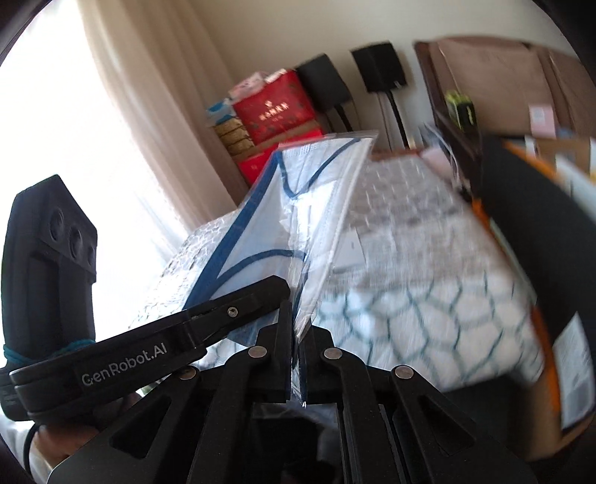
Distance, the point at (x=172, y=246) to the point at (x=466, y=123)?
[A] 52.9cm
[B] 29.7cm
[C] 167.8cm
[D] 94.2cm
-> D
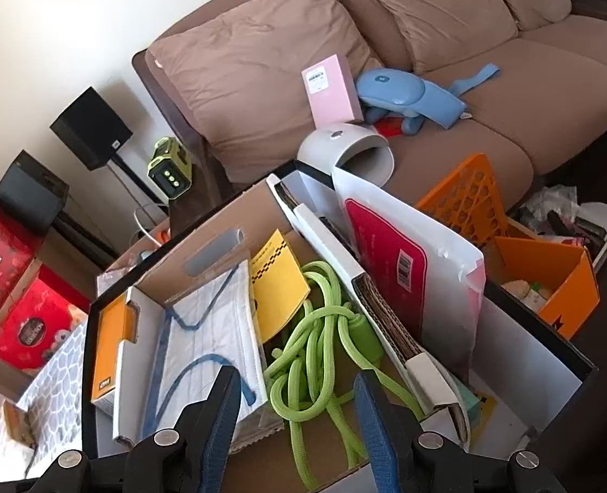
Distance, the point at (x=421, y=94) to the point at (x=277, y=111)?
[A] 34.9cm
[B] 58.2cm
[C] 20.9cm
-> A
